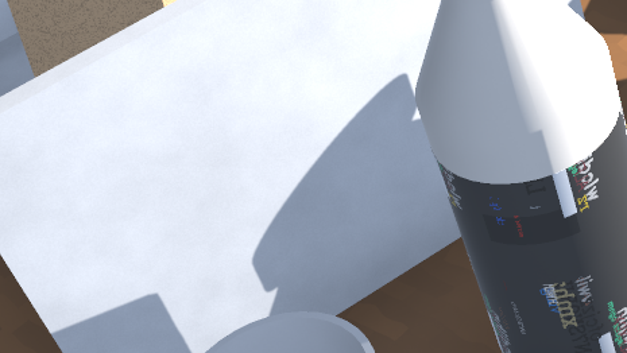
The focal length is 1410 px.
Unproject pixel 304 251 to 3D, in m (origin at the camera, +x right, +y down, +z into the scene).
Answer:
(-0.004, 0.032, 0.596)

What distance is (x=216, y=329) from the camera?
59.5 centimetres

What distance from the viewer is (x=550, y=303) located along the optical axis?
1.655 ft

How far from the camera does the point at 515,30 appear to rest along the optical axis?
44.8 cm

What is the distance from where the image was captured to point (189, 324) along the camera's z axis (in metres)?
0.587

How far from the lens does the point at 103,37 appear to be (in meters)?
0.591

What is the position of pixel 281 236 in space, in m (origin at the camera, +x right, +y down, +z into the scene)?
(-0.013, 0.025, 0.587)

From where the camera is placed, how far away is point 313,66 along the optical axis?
55.4cm

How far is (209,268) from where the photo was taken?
0.578m

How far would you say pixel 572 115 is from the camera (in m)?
0.454

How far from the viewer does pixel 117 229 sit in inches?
21.61

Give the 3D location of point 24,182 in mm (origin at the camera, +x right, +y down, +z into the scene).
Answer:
(-105, 2, 521)
